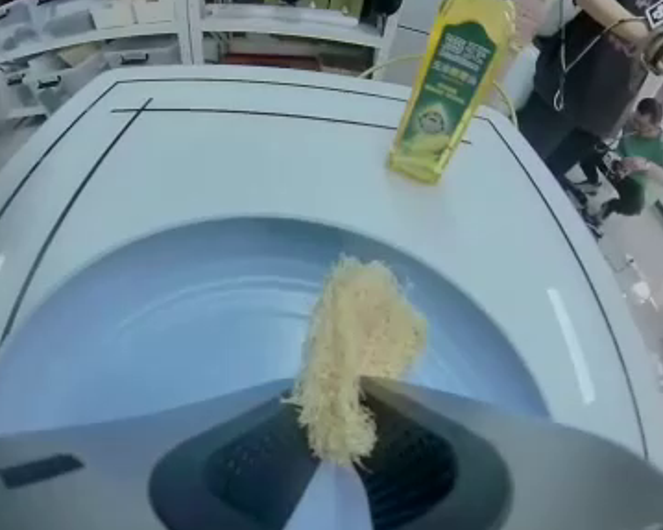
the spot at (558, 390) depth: 14.0 centimeters
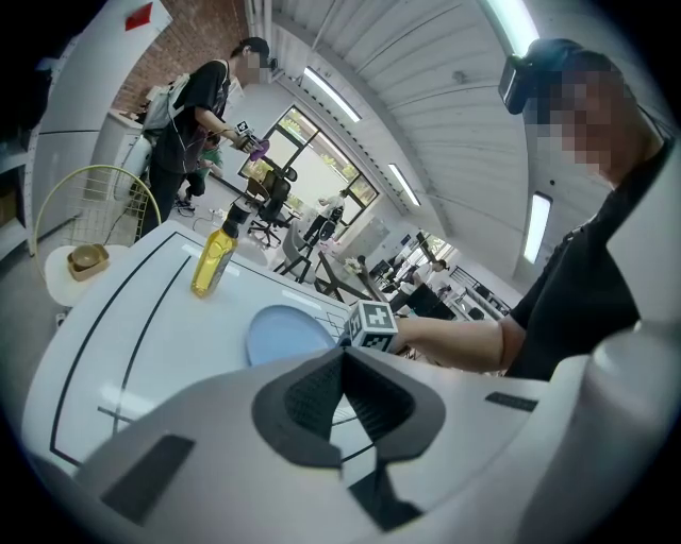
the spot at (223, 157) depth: 264.2 centimeters
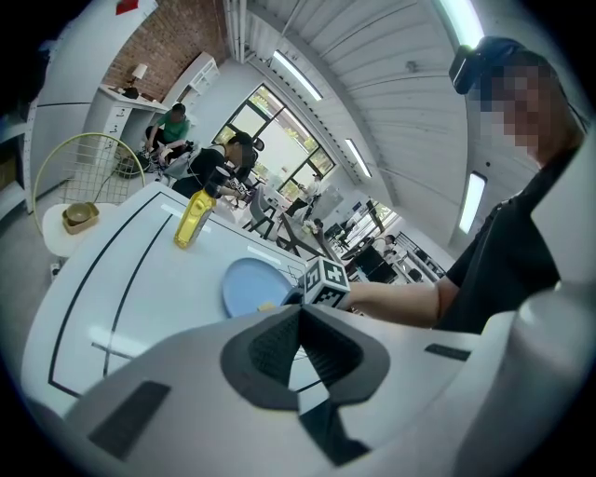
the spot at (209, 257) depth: 33.5 centimeters
